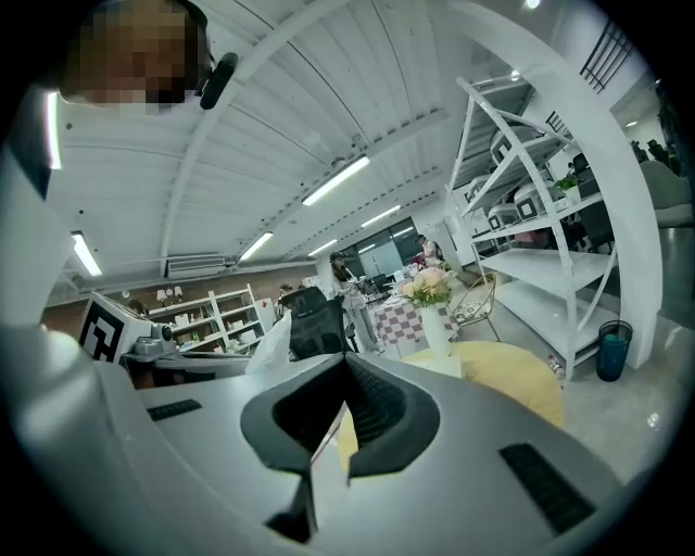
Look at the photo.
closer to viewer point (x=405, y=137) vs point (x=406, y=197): Point (x=405, y=137)
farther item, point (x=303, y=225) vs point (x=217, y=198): Point (x=303, y=225)
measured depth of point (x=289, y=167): 2.1 metres
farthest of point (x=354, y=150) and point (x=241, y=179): Point (x=354, y=150)
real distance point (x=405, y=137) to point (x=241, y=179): 2.4 metres
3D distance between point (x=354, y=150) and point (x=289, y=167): 1.0 metres
